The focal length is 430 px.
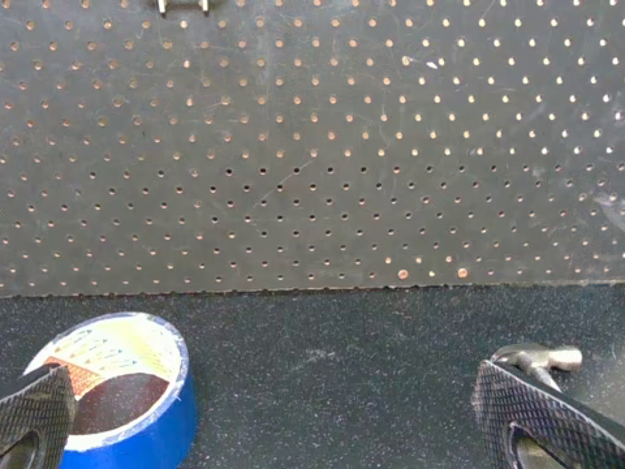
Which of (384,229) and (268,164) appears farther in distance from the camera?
(384,229)

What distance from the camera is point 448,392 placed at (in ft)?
0.927

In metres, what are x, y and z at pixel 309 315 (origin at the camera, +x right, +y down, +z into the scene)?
(-0.003, 0.065, 0.340)

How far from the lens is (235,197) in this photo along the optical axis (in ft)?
1.076

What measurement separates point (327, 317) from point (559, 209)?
20.8cm

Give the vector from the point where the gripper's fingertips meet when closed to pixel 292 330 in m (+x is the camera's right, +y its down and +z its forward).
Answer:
(-0.007, 0.042, 0.227)

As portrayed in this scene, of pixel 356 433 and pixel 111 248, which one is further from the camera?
pixel 111 248

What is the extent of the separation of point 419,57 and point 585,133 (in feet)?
0.474

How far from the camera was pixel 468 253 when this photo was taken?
36.9cm

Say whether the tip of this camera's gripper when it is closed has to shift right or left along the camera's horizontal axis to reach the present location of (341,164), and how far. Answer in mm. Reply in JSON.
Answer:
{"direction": "right", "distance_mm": 30}

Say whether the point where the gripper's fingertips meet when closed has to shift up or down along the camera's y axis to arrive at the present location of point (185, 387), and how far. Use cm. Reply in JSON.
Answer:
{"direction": "down", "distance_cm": 5.4}

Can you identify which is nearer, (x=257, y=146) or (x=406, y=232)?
(x=257, y=146)

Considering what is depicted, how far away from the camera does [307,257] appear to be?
1.161 ft

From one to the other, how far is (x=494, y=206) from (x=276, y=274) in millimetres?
184

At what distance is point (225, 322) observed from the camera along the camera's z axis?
0.328 m

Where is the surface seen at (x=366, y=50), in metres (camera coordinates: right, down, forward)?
(0.037, -0.127, 0.300)

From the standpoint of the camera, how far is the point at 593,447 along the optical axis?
0.069 m

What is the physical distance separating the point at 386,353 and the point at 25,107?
31.3 centimetres

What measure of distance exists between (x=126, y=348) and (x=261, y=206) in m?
0.142

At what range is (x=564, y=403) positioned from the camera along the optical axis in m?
0.079

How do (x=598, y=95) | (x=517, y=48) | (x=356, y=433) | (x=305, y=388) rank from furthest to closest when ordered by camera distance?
(x=598, y=95) > (x=517, y=48) > (x=305, y=388) > (x=356, y=433)

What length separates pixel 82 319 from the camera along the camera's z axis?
322 millimetres

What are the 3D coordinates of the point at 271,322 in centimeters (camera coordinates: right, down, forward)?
(-3.3, 6.9, 33.1)

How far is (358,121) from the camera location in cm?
31.7

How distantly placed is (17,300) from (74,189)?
0.115 metres

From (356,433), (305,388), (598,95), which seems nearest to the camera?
(356,433)

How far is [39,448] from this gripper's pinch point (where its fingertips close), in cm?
5.1
